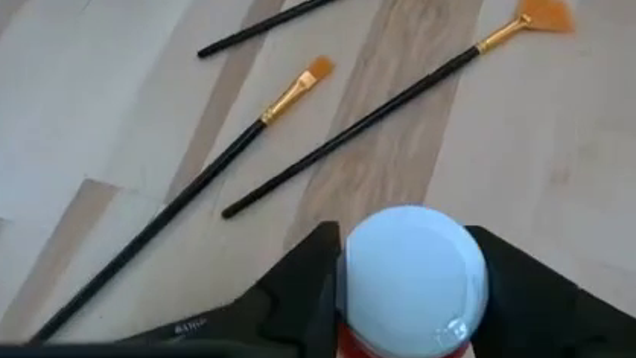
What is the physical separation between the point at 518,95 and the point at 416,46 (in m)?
0.050

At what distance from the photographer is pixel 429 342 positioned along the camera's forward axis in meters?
0.082

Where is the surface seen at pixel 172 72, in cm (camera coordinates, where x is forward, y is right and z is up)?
(22.6, -6.5, 4.8)

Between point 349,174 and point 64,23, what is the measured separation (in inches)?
6.20

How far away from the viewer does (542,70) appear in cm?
21.0

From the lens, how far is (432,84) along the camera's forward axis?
8.34 inches

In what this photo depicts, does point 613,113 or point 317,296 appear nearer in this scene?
point 317,296

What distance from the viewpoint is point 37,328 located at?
188 millimetres

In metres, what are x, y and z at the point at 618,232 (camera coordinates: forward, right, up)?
(0.181, 0.116, -0.021)

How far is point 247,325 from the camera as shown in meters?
0.064

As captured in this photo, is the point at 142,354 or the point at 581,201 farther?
the point at 581,201

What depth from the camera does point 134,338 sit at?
0.602 feet

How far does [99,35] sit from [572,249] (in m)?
0.227

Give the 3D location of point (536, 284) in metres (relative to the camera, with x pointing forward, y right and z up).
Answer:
(0.074, 0.034, -0.016)

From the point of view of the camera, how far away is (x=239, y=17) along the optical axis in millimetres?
235

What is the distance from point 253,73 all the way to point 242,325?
0.172m

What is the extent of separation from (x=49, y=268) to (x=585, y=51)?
0.792 ft

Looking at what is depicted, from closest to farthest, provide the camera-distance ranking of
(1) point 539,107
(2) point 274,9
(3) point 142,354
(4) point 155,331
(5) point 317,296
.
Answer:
1. (3) point 142,354
2. (5) point 317,296
3. (4) point 155,331
4. (1) point 539,107
5. (2) point 274,9

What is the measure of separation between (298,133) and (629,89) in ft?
0.476

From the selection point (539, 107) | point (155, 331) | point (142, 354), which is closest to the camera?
point (142, 354)

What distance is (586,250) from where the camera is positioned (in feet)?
0.590

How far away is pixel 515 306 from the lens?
0.237ft
